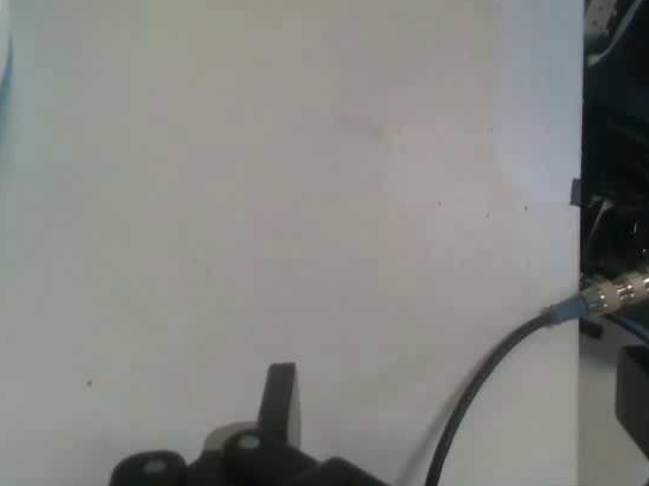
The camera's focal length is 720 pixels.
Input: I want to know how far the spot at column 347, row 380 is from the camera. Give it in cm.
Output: 32.7
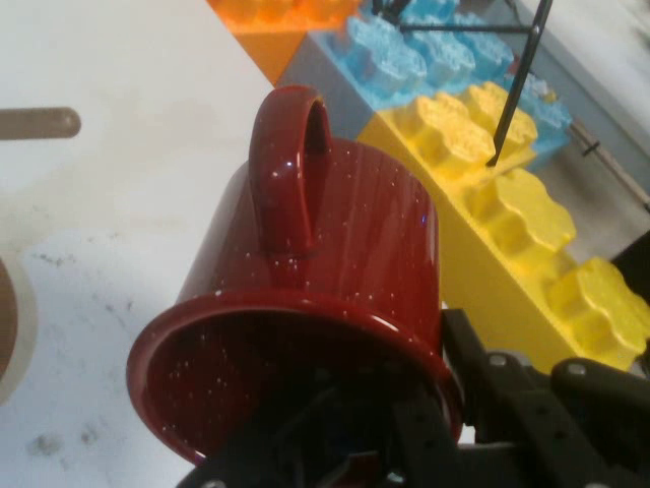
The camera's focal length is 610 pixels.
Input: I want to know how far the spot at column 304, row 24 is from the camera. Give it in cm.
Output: 85.9
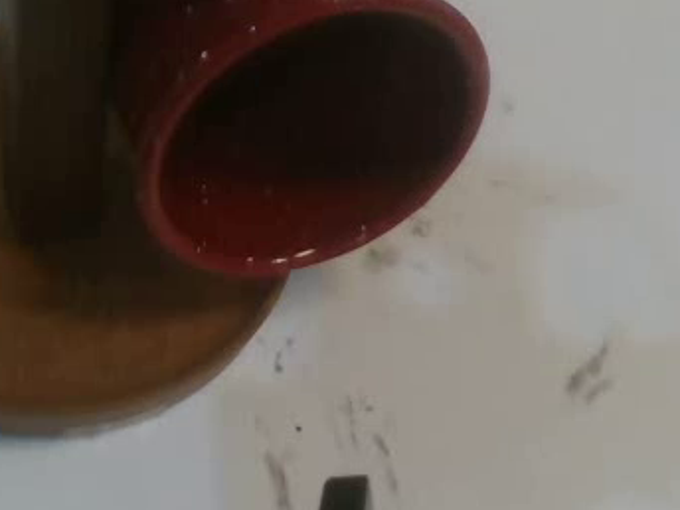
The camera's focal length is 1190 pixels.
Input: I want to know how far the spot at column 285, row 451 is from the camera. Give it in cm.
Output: 36.0
